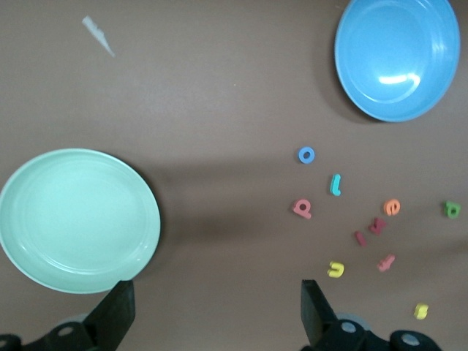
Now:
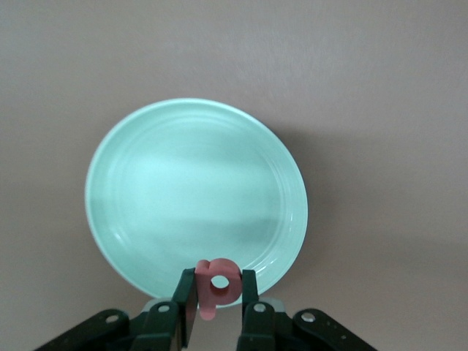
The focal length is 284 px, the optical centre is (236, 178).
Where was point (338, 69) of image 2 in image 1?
[160, 120]
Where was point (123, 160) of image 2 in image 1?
[24, 196]
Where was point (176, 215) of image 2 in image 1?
[71, 229]
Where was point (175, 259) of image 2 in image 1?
[75, 261]
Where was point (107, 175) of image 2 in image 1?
[12, 208]
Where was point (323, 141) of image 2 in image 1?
[162, 164]
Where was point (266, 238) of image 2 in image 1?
[138, 233]
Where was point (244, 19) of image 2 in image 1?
[96, 97]
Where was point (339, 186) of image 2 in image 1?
[179, 190]
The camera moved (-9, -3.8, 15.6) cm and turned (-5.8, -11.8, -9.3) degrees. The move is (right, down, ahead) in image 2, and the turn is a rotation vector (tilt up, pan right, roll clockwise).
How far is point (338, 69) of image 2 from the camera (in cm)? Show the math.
In image 1: (160, 120)
Lens distortion: small
Without the rotation = (160, 120) rotated by (5.8, 11.8, 9.3) degrees = (231, 85)
Disparity in x = 231 - 338 = -107 px
Pixels from centre = 231 - 236 = -5 px
Depth = (focal length * move right - pixels from centre * move ahead) / disparity = (284 * (-9) - (-5) * 15.6) / (-107) = (-2556 - (-78)) / (-107) = -2478 / (-107) = 23.2 cm
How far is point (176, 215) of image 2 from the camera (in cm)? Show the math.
In image 1: (71, 229)
Lens distortion: small
Without the rotation = (71, 229) rotated by (5.8, 11.8, 9.3) degrees = (139, 176)
Disparity in y = 176 - 215 = -39 px
Pixels from centre = 176 - 178 = -2 px
Depth = (focal length * move down - pixels from centre * move ahead) / disparity = (284 * (-3.8) - (-2) * 15.6) / (-39) = (-1079.2 - (-31.2)) / (-39) = -1048 / (-39) = 26.9 cm
